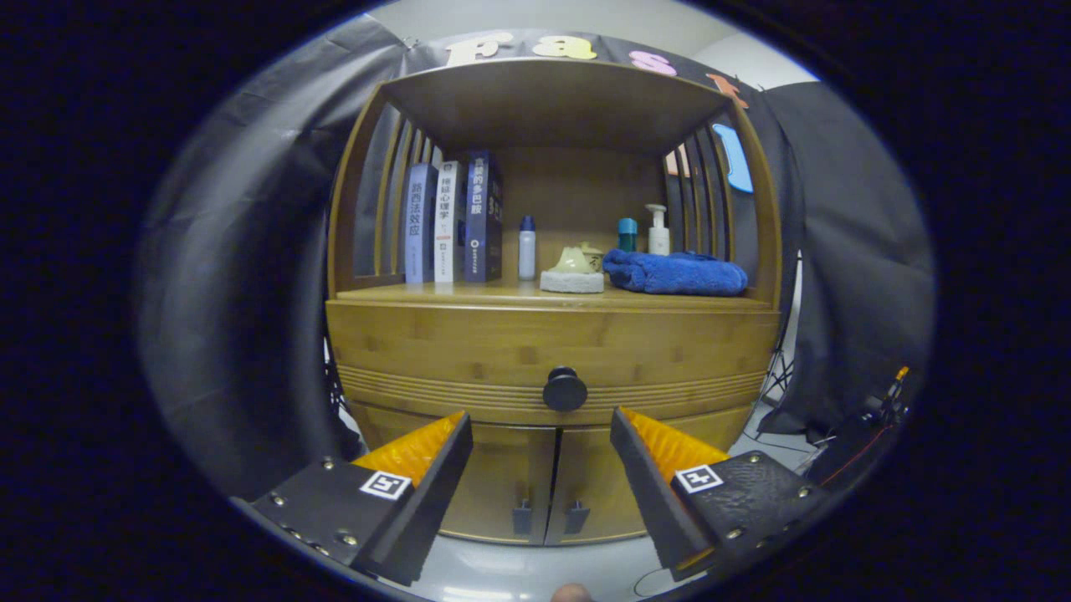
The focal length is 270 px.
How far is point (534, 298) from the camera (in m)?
0.262
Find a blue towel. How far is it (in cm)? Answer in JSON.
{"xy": [678, 272], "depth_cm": 29.8}
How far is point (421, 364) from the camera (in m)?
0.263
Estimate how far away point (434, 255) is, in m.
0.425
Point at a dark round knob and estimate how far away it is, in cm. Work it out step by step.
Pixel: (563, 390)
Opposite edges: (544, 388), (586, 388)
Size in the image = 586 - 544 = 42 px
Actual size ≈ 3.8 cm
Depth = focal length · actual size / size in the image = 270 · 3.8 / 42 = 24.4 cm
